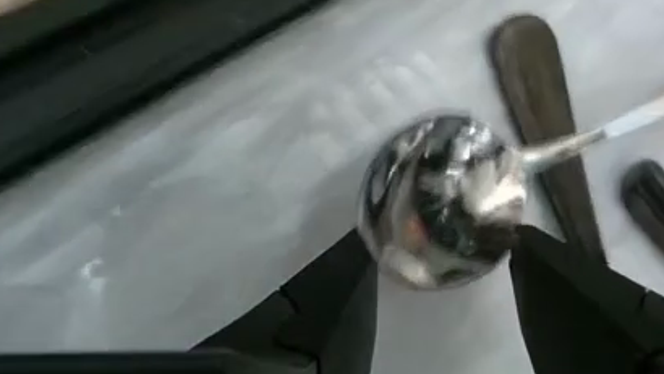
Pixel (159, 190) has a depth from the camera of 0.104 metres.
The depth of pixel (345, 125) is 0.114 metres.
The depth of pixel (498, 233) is 0.099 metres.
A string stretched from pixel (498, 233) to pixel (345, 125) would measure 0.040 metres.
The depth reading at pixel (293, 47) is 0.113 metres.
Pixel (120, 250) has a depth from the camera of 0.102 metres.
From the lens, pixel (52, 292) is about 0.098 metres away.
